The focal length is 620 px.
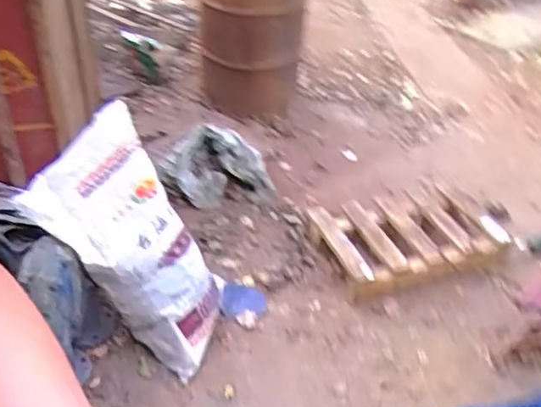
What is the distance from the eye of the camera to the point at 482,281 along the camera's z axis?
84.50 inches

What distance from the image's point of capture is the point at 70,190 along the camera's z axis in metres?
1.782

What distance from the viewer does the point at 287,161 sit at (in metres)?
2.843

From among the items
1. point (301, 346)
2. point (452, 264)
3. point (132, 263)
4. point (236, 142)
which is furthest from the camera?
point (236, 142)

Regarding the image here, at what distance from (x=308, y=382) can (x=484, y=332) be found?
0.612m

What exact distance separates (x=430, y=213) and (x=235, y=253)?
0.755m

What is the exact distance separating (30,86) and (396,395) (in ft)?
4.907

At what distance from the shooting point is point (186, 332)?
1.786 m

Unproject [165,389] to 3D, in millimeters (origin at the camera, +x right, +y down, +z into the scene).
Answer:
(-305, 542, 1807)

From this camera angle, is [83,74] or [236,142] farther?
[236,142]

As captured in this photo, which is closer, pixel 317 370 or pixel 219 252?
pixel 317 370

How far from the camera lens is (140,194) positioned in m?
1.776

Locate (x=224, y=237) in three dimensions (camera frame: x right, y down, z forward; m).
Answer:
(-0.176, 0.131, 2.360)

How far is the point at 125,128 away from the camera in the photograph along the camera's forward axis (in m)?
1.798

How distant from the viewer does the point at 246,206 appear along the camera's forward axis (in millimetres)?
2462

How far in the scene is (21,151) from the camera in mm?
2053

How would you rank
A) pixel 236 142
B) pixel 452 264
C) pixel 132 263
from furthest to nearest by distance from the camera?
pixel 236 142 → pixel 452 264 → pixel 132 263

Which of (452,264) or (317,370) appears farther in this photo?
(452,264)

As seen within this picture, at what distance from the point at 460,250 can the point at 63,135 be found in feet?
4.716

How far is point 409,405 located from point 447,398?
210 mm

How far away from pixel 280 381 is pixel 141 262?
535 millimetres

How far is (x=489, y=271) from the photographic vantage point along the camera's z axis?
2179mm

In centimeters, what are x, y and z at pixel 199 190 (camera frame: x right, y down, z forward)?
(-28.4, -5.3, 248.4)
